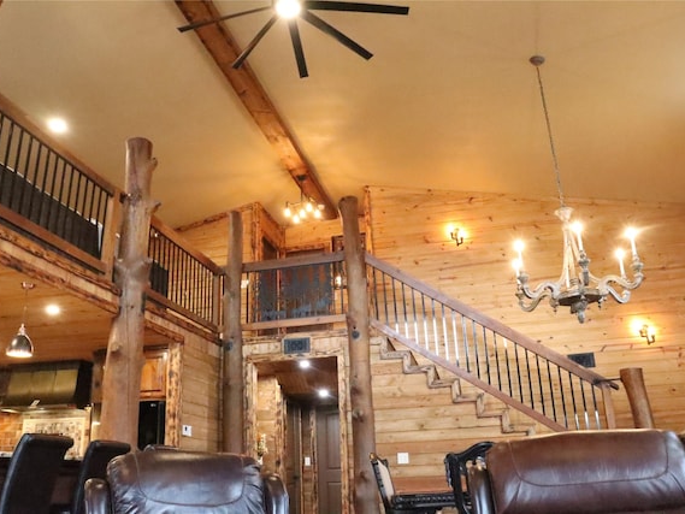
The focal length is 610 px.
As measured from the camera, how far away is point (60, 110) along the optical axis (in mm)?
6674

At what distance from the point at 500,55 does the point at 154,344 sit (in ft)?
15.3

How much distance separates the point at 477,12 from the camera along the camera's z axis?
5.28 meters

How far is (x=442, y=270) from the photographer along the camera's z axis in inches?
354

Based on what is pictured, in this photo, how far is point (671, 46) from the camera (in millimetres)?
5161

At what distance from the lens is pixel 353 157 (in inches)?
343

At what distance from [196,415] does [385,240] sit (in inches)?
159

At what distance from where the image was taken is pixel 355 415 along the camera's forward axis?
21.6 feet

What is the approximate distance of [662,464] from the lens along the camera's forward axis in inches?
82.3

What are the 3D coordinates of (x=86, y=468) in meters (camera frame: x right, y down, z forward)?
(-1.28, 1.05, 3.02)

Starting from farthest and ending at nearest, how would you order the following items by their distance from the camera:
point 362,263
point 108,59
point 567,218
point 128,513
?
point 362,263
point 108,59
point 567,218
point 128,513

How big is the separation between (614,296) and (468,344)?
3780 mm

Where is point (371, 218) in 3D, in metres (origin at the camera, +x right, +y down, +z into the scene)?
(0.45, -0.60, 9.57)

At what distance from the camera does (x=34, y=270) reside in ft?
14.5

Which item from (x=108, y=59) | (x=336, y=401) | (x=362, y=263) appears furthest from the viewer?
(x=336, y=401)

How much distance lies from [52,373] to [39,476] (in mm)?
5375

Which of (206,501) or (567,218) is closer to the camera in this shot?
(206,501)

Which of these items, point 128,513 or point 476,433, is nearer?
point 128,513

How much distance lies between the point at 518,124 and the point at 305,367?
4036mm

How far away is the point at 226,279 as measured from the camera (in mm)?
7750

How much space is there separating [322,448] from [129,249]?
20.2ft

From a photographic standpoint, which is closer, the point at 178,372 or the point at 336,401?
the point at 178,372

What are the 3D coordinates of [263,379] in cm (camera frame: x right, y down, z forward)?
(-119, 184, 919)
